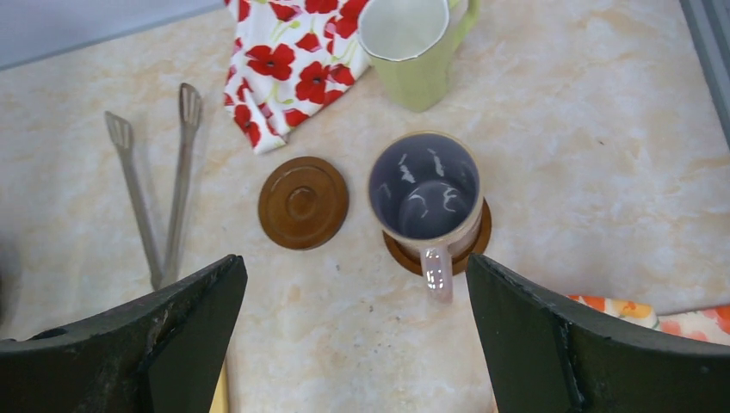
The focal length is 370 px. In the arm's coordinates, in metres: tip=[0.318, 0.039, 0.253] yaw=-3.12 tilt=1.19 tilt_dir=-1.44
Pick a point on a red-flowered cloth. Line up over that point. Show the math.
Red-flowered cloth: at (300, 59)
Going straight down, the gripper lands at: (425, 300)
Offset right in the image ≈ -0.141 m
Offset up in the image ≈ 0.298 m
Image right, in the arm's axes = (cos(yaw), sin(yaw)) = (cos(-3.12), sin(-3.12)) = (-1.000, -0.022)
Image up, in the arm's axes = (-sin(yaw), cos(yaw)) = (0.022, -1.000)
Move = offset right · image right + offset up · image up = -0.141 · (-1.000, -0.022) + 0.298 · (0.022, -1.000) = (0.148, -0.295) m
New position = tip + move = (0.318, 0.039) + (0.148, -0.295) = (0.466, -0.256) m
Length of the move = √(0.148² + (-0.295)²) = 0.330 m
Lined up before the move (within 0.02 m)? 0.330 ≥ 0.02, so no
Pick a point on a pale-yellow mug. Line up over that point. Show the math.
Pale-yellow mug: at (406, 36)
Going straight down, the gripper lands at: (425, 300)
Offset right in the image ≈ 0.004 m
Offset up in the image ≈ 0.247 m
Image right, in the arm's axes = (cos(yaw), sin(yaw)) = (cos(-3.12), sin(-3.12)) = (-1.000, -0.022)
Image up, in the arm's axes = (-sin(yaw), cos(yaw)) = (0.022, -1.000)
Move = offset right · image right + offset up · image up = 0.004 · (-1.000, -0.022) + 0.247 · (0.022, -1.000) = (0.001, -0.247) m
New position = tip + move = (0.318, 0.039) + (0.001, -0.247) = (0.319, -0.208) m
Length of the move = √(0.001² + (-0.247)²) = 0.247 m
Lined up before the move (within 0.02 m)? 0.247 ≥ 0.02, so no
